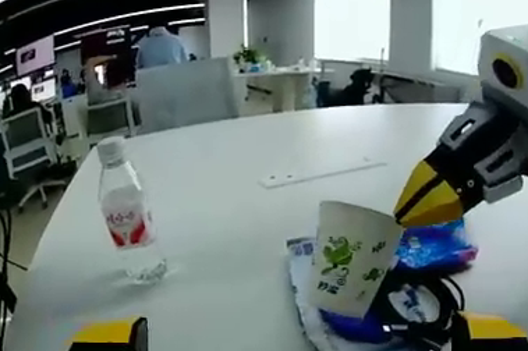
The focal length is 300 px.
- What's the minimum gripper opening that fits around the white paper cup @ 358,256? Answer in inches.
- approximately 2.4 in
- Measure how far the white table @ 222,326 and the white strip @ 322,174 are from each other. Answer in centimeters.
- approximately 39.2 cm
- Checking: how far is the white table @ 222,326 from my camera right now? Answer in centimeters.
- approximately 27.4 cm
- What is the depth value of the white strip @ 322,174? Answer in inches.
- approximately 23.5 in
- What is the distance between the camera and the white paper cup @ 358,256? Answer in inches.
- approximately 8.4 in
